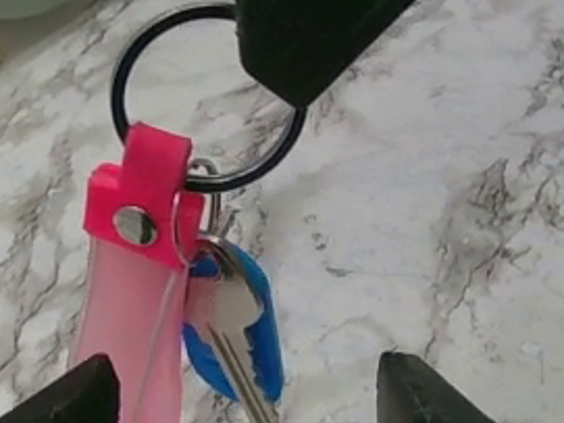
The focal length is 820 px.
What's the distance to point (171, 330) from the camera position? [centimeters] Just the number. 14.2
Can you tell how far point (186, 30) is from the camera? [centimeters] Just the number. 51.8
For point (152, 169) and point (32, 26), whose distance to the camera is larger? point (32, 26)
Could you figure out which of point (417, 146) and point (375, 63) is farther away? point (375, 63)
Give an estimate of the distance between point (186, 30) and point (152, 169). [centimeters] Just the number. 40.7
